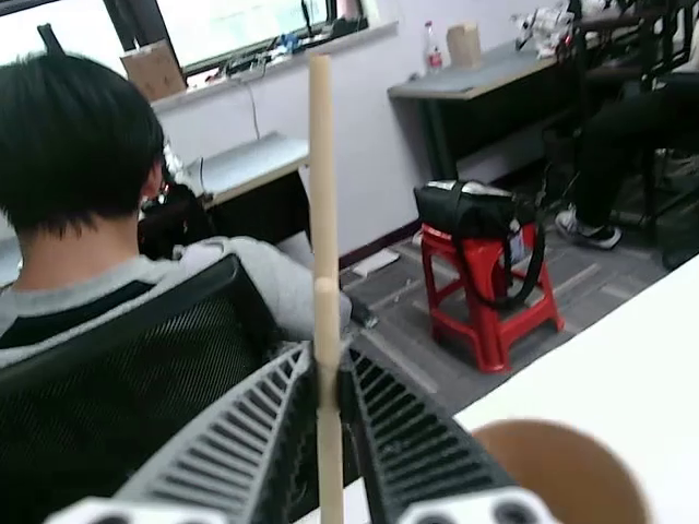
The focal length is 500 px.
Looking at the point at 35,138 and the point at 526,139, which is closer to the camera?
the point at 35,138

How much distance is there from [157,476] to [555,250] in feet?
7.034

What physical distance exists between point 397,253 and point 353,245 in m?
0.294

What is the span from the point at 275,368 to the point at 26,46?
85.17 inches

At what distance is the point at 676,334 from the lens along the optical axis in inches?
18.55

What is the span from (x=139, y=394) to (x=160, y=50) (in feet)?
5.658

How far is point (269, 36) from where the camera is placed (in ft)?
6.981

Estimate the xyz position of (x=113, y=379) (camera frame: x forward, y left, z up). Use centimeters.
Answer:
(46.0, 20.8, -11.3)

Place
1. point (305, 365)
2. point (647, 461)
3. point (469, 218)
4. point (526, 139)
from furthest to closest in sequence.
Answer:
point (526, 139), point (469, 218), point (647, 461), point (305, 365)

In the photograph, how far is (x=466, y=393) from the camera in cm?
154.9

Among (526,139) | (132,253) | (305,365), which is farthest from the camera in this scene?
(526,139)

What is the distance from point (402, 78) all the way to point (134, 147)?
203.0cm

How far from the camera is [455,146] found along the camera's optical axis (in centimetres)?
238.5

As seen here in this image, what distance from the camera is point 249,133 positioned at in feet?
6.893

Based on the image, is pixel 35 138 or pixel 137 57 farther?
pixel 137 57

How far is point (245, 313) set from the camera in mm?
517

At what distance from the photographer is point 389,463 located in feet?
0.288

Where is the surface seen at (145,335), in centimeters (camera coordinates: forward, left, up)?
(46.4, 18.0, -7.4)

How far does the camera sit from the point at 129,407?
18.65 inches

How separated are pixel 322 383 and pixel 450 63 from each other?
2.482 m

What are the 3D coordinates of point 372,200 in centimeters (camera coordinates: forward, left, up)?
(247.9, -17.1, 28.2)

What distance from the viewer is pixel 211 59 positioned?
6.702ft
